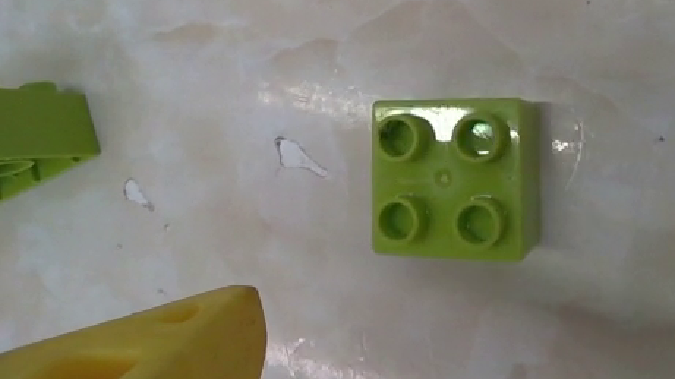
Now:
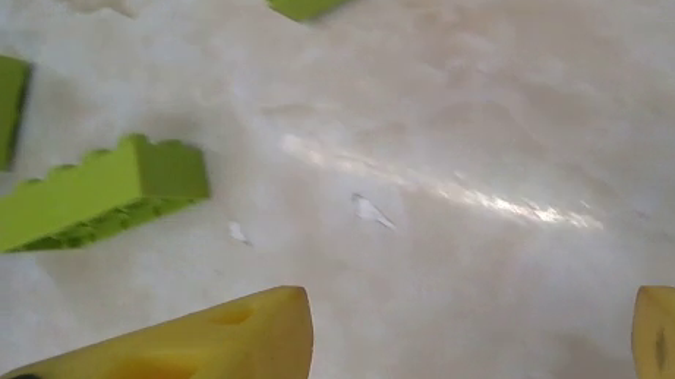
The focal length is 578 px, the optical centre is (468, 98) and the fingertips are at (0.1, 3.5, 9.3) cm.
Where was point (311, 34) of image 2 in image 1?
out of view
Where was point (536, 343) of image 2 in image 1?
[522, 313]
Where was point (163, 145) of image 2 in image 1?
[31, 90]
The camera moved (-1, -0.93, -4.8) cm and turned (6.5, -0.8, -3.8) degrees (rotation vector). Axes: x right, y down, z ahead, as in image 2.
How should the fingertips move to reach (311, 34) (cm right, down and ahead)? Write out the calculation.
Same point in image 1: out of view, so can't triangulate
Depth by eye ~ 21.2 cm
Right of the camera = (x - centre x) * depth / focal length = (311 - 468) * 21.2 / 578 = -5.8 cm
Down from the camera = (y - centre y) * depth / focal length = (34 - 98) * 21.2 / 578 = -2.3 cm
Offset = (right, down, depth) - fingertips = (-5.8, -2.3, 21.2) - (0.1, 3.5, 9.3) = (-5.9, -5.8, 11.9) cm
Between the fingers? no
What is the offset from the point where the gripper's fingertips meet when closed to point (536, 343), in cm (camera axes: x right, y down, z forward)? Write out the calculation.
Same point in image 1: (522, 313)
Lens distortion: small
Without the rotation = (522, 313) rotated by (-6.5, 0.8, 3.8) degrees = (516, 395)
Parallax in y = 395 - 343 = 52 px
Pixels from centre = 395 - 98 = 297 px
Depth = (focal length * move down - pixels from centre * move ahead) / parallax = (578 * (-0.93) - 297 * (-4.8)) / 52 = (-537.54 - (-1425.6)) / 52 = 888.06 / 52 = 17.1 cm
Right of the camera = (x - centre x) * depth / focal length = (536 - 468) * 17.1 / 578 = 2.0 cm
Down from the camera = (y - centre y) * depth / focal length = (343 - 98) * 17.1 / 578 = 7.2 cm
Offset = (right, down, depth) - fingertips = (2.0, 7.2, 17.1) - (0.1, 3.5, 9.3) = (1.9, 3.7, 7.8) cm
Between the fingers? no
